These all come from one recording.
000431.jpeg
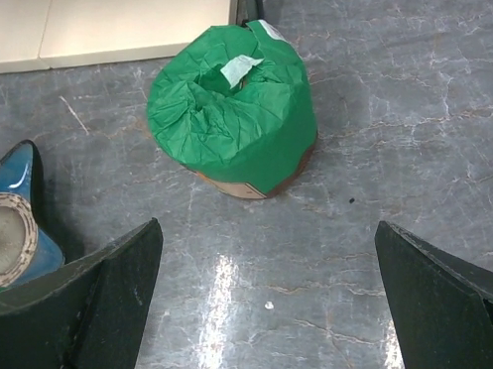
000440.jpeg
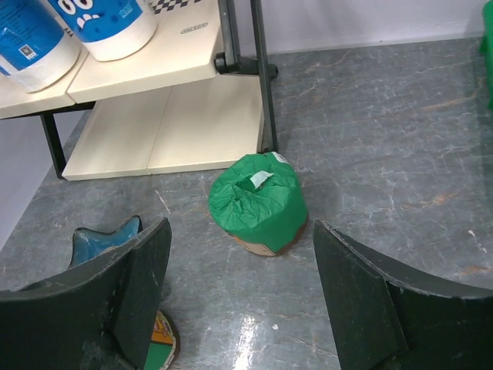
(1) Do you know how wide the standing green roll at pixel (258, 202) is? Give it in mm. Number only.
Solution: 135
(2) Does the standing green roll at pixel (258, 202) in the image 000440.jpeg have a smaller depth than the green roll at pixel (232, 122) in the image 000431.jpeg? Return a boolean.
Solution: false
